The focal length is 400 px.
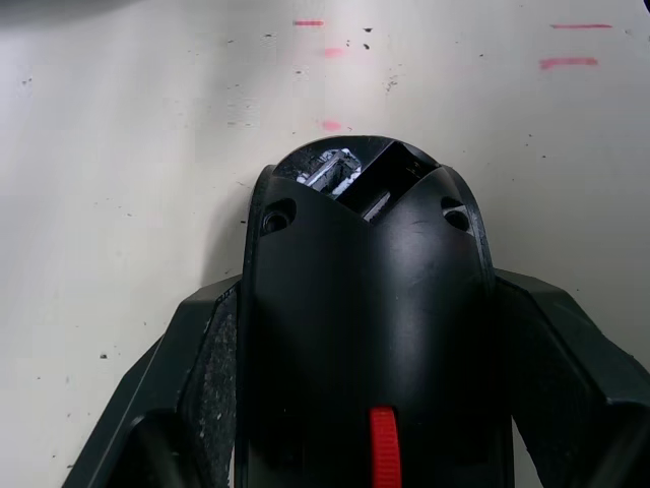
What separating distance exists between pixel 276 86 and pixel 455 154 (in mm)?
67

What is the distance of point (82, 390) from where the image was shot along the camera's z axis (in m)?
0.099

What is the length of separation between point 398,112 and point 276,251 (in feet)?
0.250

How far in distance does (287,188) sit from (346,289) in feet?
0.095

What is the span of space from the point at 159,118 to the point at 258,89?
0.036 m

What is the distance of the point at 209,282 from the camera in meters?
0.111

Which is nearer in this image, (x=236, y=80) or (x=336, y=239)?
(x=336, y=239)

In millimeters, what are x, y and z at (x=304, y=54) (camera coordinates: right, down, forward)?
(-8, -71, 150)

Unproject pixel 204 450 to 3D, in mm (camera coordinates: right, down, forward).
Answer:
(-19, 32, 62)

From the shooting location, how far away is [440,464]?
2.89 inches

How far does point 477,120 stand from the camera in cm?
13.3

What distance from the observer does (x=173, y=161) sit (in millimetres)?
130

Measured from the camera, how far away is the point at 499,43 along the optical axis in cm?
14.8

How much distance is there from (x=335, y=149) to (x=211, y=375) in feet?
0.207

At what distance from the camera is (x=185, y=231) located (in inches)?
4.67

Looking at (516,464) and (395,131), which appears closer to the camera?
(516,464)

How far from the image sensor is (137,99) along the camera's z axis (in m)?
0.143

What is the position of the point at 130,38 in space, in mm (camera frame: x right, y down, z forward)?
(-78, -82, 157)

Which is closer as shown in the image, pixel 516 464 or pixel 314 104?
pixel 516 464

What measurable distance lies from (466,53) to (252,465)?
0.149 m

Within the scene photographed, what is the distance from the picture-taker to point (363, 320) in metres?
0.080
